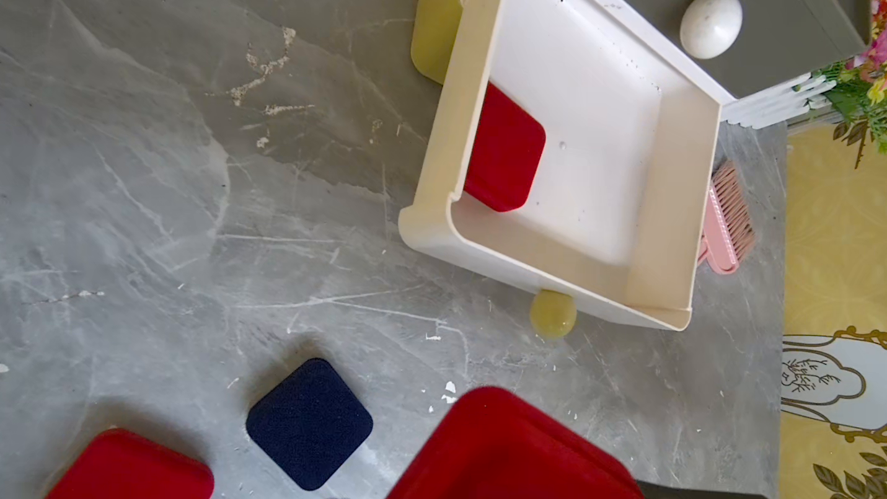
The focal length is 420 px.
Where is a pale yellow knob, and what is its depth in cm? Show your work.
Location: (552, 311)
Edge pixels: (531, 309), (574, 321)
Span in pixels = √((574 − 531)² + (321 − 309)²) = 45 px
Real span ≈ 2.7 cm
Depth = focal length × real span ÷ span in pixels = 420 × 2.7 ÷ 45 = 25.2 cm
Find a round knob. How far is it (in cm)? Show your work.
Location: (713, 17)
Edge pixels: (686, 10), (736, 37)
Span in pixels = √((736 − 686)² + (37 − 10)²) = 57 px
Real span ≈ 2.8 cm
Depth = focal length × real span ÷ span in pixels = 420 × 2.8 ÷ 57 = 20.6 cm
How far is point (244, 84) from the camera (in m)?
0.25
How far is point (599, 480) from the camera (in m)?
0.08
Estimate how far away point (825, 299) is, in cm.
68.1
